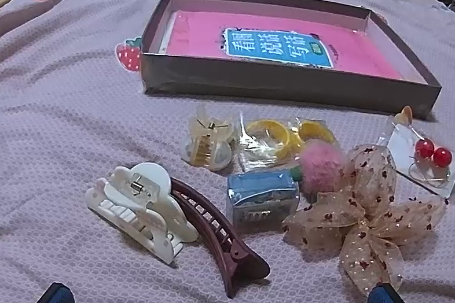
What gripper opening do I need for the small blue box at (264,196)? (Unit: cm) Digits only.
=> 4.6
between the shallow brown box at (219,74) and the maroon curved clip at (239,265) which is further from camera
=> shallow brown box
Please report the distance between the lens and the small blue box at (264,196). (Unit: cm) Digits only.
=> 21.7
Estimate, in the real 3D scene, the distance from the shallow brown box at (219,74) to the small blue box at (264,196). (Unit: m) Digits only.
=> 0.141
